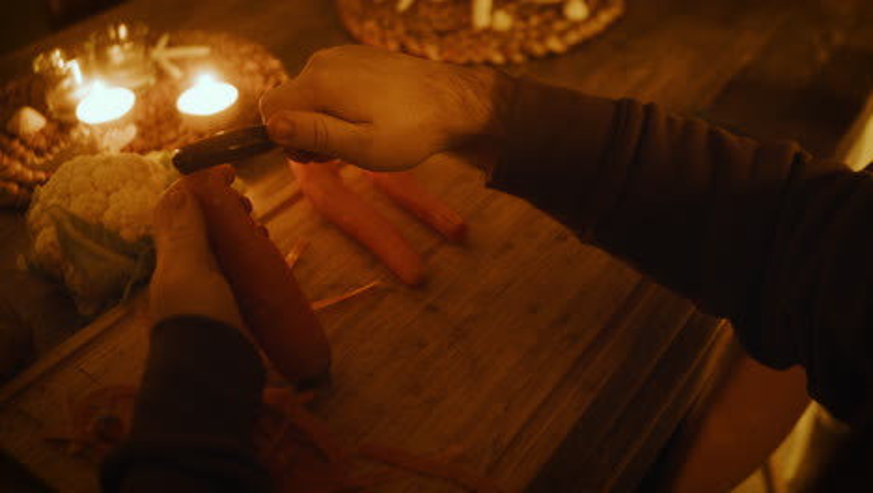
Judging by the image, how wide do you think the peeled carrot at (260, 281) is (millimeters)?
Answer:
35 mm
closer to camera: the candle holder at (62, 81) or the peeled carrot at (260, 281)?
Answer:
the peeled carrot
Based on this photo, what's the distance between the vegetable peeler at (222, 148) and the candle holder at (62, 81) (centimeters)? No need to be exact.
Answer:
32 cm
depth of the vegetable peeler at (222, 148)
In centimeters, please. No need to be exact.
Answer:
47 cm
